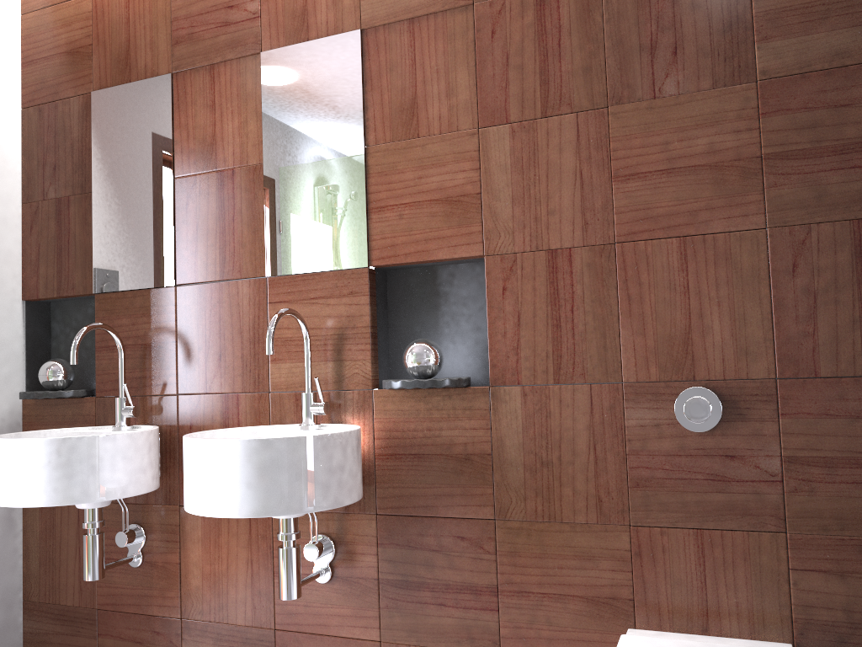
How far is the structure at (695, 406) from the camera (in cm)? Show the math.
Edge pixels: (674, 409), (722, 409)
Physical size ≈ 10.4 cm
Size in the image = 722 - 674 = 48 px
Focal length ≈ 750 px
Depth = focal length · physical size / size in the image = 750 · 10.4 / 48 = 162.5 cm
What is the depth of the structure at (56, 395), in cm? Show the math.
Edge pixels: (19, 395), (94, 392)
Physical size ≈ 23.8 cm
Size in the image = √((94 - 19)² + (395 - 392)²) = 75 px
Depth = focal length · physical size / size in the image = 750 · 23.8 / 75 = 238.0 cm
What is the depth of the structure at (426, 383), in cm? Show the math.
Edge pixels: (382, 385), (470, 382)
Physical size ≈ 22.3 cm
Size in the image = √((470 - 382)² + (385 - 382)²) = 88 px
Depth = focal length · physical size / size in the image = 750 · 22.3 / 88 = 190.1 cm
